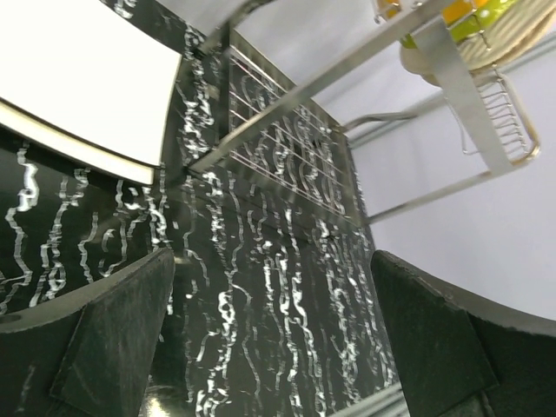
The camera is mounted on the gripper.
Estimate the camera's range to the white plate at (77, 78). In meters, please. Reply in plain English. Looking through the camera, the white plate at (77, 78) is about 0.381 m away.
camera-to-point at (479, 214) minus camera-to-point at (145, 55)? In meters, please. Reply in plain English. The front-to-back separation from the point at (145, 55) back to the point at (479, 214) is 0.351 m.
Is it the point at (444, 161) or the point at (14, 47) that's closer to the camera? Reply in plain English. Measured from the camera, the closer of the point at (444, 161) and the point at (14, 47) is the point at (14, 47).
